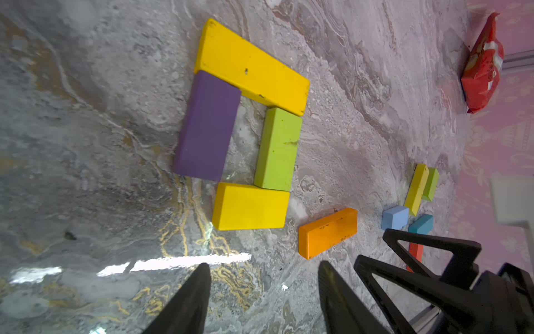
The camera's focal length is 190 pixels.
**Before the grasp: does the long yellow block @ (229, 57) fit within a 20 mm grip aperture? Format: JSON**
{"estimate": false}

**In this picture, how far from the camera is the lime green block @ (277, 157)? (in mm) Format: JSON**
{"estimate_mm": 150}

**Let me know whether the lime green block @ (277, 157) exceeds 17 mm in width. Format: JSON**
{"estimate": true}

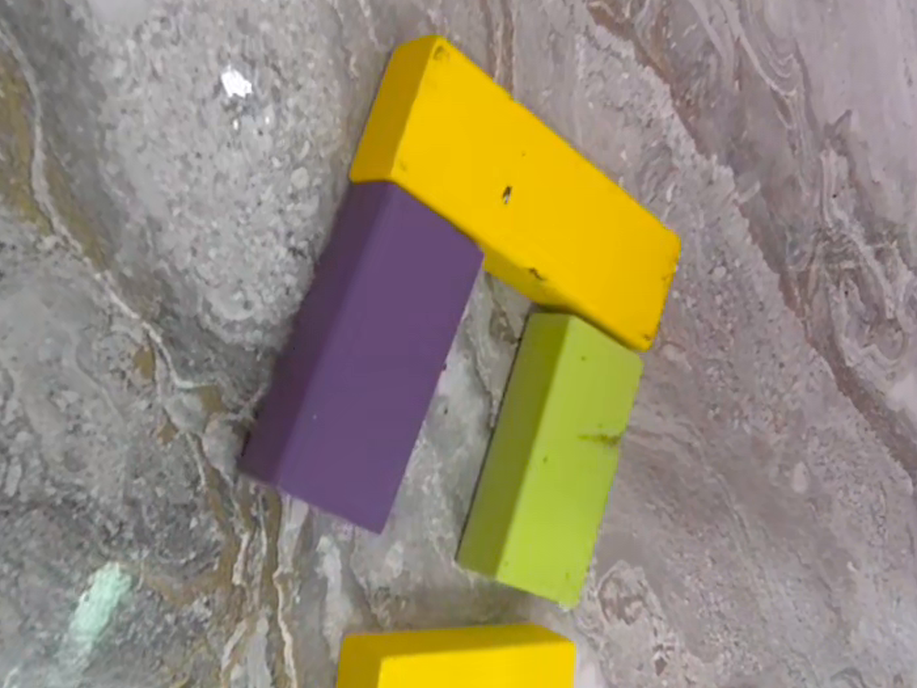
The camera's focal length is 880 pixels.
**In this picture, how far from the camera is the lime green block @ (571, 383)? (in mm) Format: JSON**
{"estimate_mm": 206}

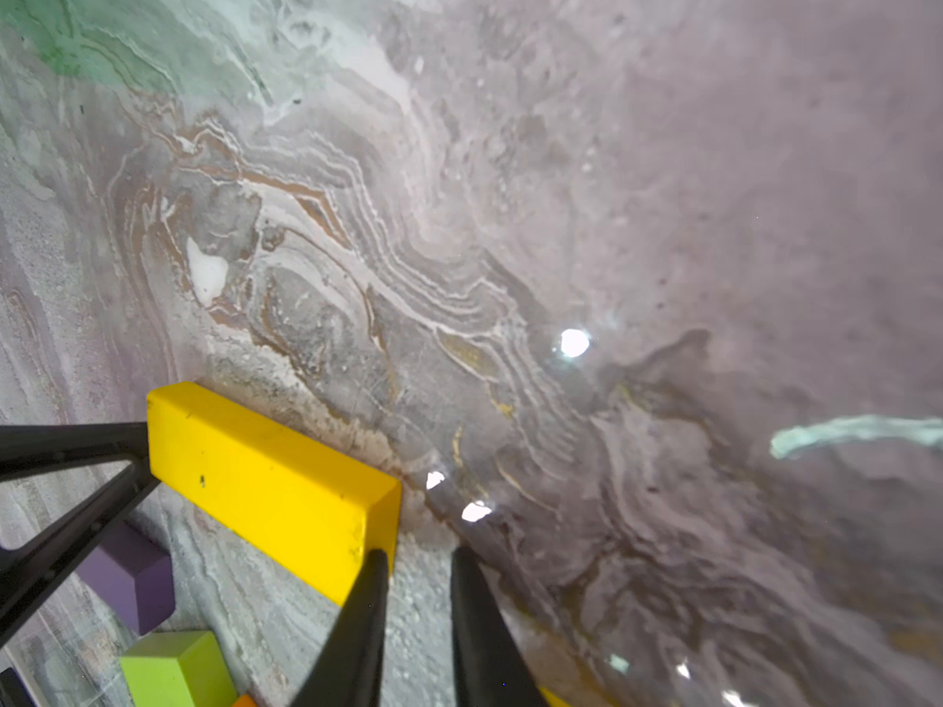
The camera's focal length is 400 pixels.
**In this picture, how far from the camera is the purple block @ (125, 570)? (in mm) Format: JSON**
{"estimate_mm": 164}

